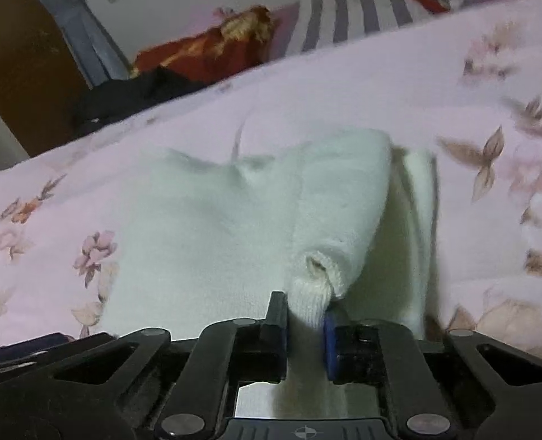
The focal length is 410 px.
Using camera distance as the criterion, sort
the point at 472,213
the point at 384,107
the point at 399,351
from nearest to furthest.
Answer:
the point at 399,351
the point at 472,213
the point at 384,107

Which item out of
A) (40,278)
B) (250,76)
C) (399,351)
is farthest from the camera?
(250,76)

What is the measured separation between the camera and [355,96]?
1.172 feet

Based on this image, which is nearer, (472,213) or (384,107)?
(472,213)

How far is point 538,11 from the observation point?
33.1 centimetres

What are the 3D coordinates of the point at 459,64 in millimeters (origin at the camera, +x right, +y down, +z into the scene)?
(168, -139, 327)

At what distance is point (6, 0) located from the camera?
70.04 inches

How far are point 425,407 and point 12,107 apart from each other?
2.895m

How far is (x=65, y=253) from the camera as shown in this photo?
382mm

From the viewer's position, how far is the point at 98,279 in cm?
32.7

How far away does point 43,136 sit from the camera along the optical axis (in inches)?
94.19

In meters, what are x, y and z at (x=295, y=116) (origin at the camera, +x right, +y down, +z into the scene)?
(0.022, -0.094, 0.370)

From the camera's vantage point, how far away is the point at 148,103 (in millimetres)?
1154

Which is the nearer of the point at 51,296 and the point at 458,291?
the point at 458,291

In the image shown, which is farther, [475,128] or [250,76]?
[250,76]

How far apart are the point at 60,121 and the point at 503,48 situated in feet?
8.282

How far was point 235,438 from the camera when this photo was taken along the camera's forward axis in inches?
2.21

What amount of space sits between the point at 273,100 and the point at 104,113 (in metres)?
0.959

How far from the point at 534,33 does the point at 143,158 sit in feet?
1.411

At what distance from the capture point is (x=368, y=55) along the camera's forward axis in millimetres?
397

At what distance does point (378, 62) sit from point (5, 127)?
2819 mm

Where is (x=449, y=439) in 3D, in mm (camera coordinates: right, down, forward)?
(26, 34, 53)

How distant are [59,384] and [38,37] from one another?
8.160 ft
